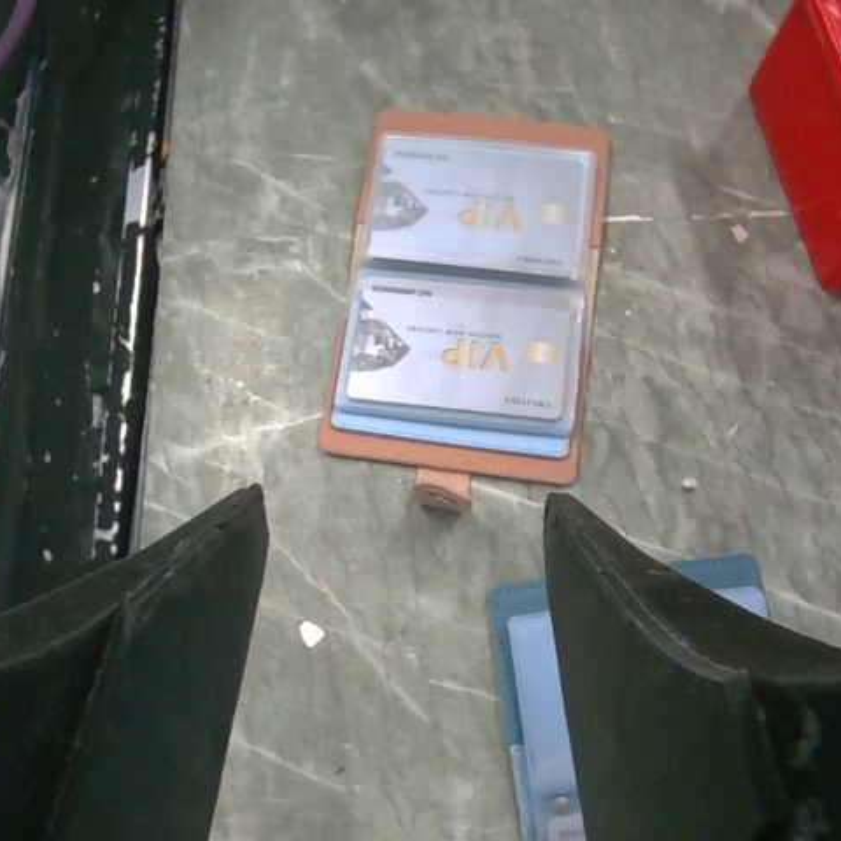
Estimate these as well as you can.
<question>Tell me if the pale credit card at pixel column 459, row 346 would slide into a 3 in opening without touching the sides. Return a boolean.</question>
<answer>true</answer>
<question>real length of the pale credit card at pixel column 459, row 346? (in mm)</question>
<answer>about 88 mm</answer>
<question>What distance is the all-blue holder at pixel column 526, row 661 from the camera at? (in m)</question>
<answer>about 0.279 m</answer>
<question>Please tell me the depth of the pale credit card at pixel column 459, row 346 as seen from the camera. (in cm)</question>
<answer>about 30.9 cm</answer>
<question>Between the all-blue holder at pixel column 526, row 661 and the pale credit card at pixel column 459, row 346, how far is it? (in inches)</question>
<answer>about 4.9 in</answer>
